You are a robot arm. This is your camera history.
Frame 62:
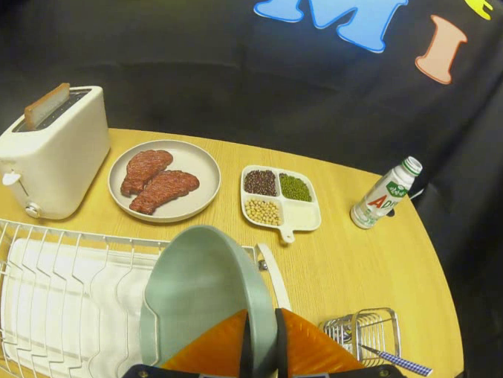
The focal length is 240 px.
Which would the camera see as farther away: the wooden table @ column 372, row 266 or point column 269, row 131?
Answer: point column 269, row 131
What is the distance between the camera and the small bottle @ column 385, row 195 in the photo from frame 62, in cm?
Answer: 41.5 cm
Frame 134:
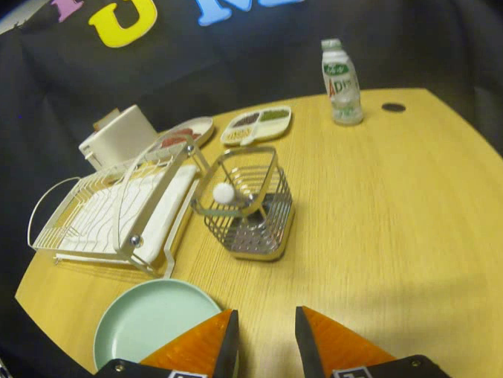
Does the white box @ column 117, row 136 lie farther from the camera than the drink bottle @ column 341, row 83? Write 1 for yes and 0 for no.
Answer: 1
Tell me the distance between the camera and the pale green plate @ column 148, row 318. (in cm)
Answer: 23.3 cm
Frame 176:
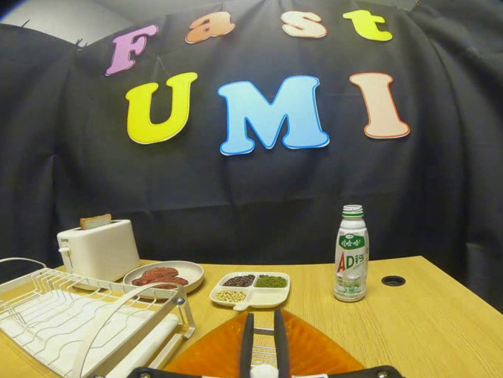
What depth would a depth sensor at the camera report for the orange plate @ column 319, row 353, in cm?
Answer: 7.8 cm
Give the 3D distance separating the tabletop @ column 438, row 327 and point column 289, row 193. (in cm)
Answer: 56.9 cm
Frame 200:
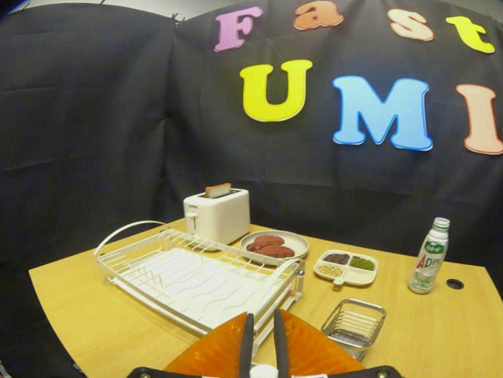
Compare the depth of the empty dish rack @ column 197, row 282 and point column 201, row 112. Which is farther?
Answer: point column 201, row 112
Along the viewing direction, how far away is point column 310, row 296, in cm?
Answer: 45.6 cm
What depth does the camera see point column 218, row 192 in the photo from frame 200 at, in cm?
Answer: 73.5 cm
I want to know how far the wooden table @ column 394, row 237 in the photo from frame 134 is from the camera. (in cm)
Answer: 22.3 cm
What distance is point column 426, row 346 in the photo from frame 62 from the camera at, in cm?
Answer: 28.2 cm
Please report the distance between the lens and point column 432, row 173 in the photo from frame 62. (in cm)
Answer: 77.0 cm
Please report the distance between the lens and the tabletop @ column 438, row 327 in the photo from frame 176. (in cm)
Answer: 22.5 cm
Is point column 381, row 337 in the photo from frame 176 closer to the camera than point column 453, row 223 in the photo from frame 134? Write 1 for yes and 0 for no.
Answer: 0
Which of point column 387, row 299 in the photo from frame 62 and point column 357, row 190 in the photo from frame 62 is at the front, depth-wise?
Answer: point column 387, row 299 in the photo from frame 62
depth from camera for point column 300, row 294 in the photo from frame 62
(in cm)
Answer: 33.9 cm
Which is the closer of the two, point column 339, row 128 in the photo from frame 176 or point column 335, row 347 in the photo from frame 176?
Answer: point column 335, row 347 in the photo from frame 176
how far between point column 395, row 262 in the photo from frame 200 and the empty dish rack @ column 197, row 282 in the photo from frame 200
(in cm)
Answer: 54.5 cm
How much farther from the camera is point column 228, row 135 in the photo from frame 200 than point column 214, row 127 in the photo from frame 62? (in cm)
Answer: 33.8 cm
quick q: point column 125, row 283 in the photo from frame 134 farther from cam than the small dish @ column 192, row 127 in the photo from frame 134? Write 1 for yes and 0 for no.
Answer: 0
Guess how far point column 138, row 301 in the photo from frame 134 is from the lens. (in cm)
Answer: 25.3 cm
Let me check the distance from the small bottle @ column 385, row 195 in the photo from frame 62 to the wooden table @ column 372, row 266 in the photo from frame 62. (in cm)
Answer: 16.4 cm
